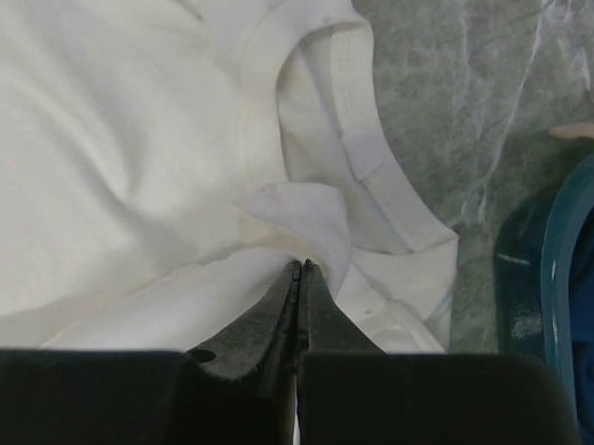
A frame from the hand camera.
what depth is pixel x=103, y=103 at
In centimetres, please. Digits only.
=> 25.2
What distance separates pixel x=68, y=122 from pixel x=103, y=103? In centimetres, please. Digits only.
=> 2.1
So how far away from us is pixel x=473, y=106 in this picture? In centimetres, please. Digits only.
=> 31.4
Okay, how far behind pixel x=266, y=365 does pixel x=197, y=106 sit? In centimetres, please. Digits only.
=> 19.1
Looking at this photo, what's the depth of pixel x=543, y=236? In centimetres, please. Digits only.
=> 28.7
